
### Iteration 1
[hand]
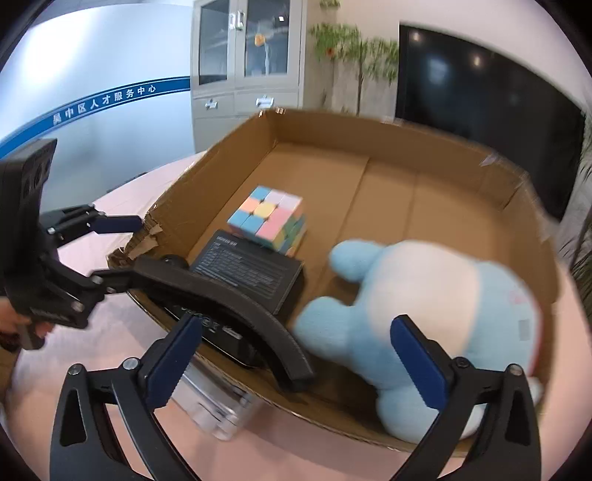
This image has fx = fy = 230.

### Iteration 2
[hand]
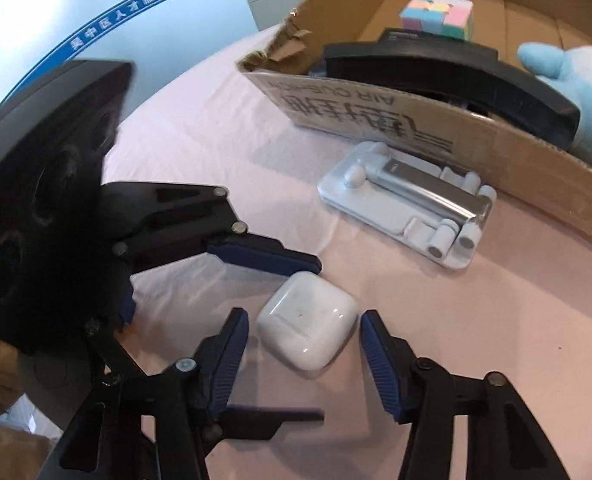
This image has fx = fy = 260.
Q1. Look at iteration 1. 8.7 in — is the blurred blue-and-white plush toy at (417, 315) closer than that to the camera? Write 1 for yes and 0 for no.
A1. 1

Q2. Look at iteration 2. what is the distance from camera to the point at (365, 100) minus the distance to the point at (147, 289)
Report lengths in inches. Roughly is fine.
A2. -2 in

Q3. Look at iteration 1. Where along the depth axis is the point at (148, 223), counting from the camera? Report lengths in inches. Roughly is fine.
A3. 8 in

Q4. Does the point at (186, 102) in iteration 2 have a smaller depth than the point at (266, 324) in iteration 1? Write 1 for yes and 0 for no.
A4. 0

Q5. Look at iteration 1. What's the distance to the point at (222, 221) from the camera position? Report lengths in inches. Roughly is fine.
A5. 12 in

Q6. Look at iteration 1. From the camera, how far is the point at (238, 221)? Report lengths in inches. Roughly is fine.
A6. 8 in

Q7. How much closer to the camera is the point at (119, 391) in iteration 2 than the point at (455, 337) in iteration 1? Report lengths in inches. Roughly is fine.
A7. 2 in

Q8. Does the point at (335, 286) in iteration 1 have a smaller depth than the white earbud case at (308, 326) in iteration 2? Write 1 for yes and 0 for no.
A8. 0

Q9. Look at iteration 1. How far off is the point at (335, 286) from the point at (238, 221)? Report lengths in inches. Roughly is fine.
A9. 5 in

